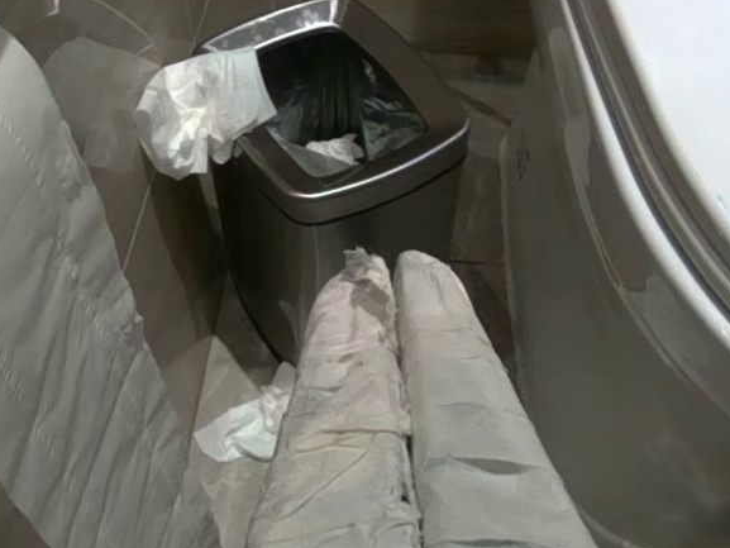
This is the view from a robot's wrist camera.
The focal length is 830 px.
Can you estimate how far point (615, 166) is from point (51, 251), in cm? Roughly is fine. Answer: They're about 34 cm apart.
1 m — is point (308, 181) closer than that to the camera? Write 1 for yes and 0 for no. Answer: 1
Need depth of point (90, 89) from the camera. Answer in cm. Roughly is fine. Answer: Close to 56 cm.
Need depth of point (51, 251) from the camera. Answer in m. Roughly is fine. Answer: The depth is 0.25 m.
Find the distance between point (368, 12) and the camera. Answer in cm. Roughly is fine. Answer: It's 78 cm away.
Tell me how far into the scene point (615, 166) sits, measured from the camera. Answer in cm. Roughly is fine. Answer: 48 cm, roughly.
